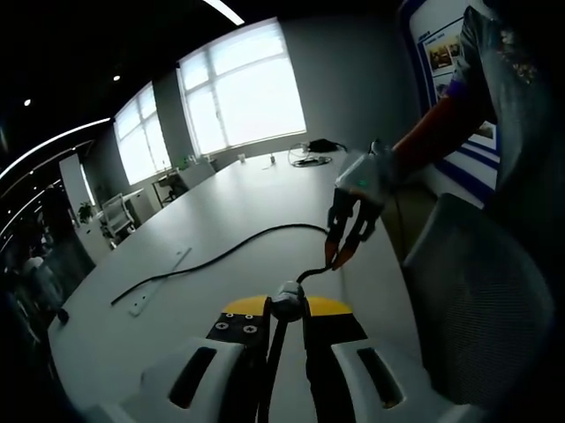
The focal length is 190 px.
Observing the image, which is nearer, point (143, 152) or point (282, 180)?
point (282, 180)

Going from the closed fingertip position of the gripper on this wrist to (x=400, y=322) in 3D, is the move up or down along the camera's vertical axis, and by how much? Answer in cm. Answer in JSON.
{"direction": "down", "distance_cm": 10.7}

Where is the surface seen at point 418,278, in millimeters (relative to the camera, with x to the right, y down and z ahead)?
(236, 114, 254)

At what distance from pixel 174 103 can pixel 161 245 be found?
2.979 m

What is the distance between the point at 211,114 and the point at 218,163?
800 mm

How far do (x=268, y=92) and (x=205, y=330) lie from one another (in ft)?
8.363

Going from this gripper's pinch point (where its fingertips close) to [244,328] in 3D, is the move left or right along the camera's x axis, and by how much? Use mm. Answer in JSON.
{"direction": "left", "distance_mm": 23}

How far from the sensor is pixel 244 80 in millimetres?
2034

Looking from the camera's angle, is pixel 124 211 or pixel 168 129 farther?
pixel 168 129

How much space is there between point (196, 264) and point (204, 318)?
19.4cm

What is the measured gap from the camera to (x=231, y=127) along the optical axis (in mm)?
2424

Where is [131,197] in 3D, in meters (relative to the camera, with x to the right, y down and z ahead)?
(-2.753, -0.284, 2.506)

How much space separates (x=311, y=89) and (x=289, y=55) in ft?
1.842

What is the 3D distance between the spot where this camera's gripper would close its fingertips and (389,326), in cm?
21.2

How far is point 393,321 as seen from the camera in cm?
21.6

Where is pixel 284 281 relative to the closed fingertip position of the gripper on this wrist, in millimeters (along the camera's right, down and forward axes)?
(-5, 77, 239)

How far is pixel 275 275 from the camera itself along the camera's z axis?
375mm

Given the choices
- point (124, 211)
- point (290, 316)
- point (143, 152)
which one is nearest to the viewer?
point (290, 316)

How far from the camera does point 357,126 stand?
1976 mm

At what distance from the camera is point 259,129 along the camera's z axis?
2360 millimetres

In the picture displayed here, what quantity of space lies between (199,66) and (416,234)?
3651mm

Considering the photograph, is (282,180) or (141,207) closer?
(282,180)

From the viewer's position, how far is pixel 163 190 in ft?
9.797

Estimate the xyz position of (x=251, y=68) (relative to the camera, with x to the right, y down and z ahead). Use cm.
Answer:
(-46.4, -196.7, 192.8)

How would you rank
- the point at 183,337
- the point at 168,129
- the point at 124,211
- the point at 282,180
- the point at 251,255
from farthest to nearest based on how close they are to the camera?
1. the point at 168,129
2. the point at 124,211
3. the point at 282,180
4. the point at 251,255
5. the point at 183,337

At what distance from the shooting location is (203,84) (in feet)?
7.045

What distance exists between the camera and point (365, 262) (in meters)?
0.346
